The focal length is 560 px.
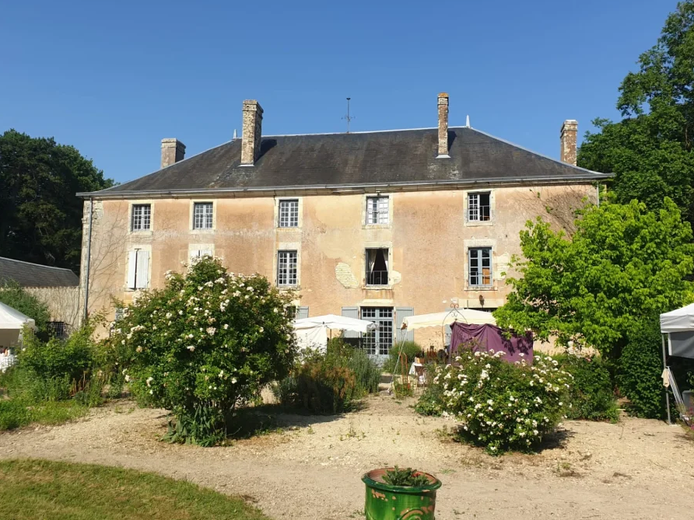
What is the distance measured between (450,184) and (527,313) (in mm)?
8308

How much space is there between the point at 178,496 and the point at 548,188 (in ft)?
53.0

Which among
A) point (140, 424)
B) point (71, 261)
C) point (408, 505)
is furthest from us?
point (71, 261)

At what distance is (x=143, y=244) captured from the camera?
1992 cm

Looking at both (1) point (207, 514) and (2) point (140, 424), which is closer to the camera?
(1) point (207, 514)

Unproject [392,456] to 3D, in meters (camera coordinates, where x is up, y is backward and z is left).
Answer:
(-2.39, -6.81, -0.55)

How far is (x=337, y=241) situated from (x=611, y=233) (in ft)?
33.3

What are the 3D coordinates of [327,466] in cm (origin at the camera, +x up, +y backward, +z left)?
(-237, -638, 22)

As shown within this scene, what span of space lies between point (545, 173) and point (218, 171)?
1155 centimetres

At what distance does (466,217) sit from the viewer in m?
18.7

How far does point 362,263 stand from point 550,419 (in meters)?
12.3

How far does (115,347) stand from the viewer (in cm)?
731

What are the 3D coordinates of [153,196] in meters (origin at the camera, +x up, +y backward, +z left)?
(2.30, -20.03, 6.96)

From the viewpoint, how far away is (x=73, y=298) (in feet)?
65.5

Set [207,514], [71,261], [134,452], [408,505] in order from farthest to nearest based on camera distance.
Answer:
[71,261]
[134,452]
[207,514]
[408,505]

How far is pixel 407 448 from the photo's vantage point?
721 cm

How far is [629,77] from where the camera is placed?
24095mm

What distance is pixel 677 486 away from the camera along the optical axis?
5722 mm

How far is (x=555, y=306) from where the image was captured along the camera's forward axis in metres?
11.3

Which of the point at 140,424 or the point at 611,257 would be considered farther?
the point at 611,257

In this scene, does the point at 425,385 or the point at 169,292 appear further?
the point at 425,385

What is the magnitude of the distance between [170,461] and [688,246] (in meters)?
10.1

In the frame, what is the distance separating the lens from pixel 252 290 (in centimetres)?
741
